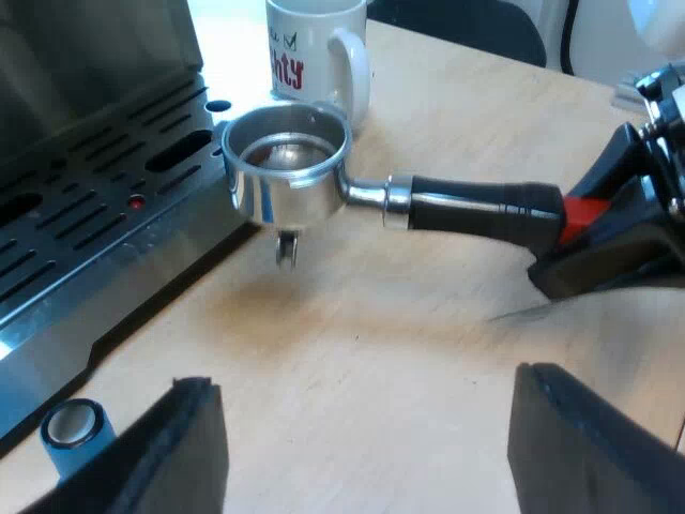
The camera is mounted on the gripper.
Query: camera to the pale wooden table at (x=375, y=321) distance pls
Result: Its depth is about 39.3 centimeters.
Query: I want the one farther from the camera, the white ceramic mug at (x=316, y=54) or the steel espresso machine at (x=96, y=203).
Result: Looks like the white ceramic mug.
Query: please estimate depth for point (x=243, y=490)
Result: The camera is 31.1 centimeters from point (x=243, y=490).
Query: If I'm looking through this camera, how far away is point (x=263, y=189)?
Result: The camera is 29.4 centimeters from point (x=263, y=189).
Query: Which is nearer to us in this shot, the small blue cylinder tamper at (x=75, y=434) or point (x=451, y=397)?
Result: The closer one is the small blue cylinder tamper at (x=75, y=434).
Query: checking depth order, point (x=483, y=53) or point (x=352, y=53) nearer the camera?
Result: Point (x=352, y=53) is closest.
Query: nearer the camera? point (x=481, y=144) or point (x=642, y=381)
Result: Point (x=642, y=381) is closer.
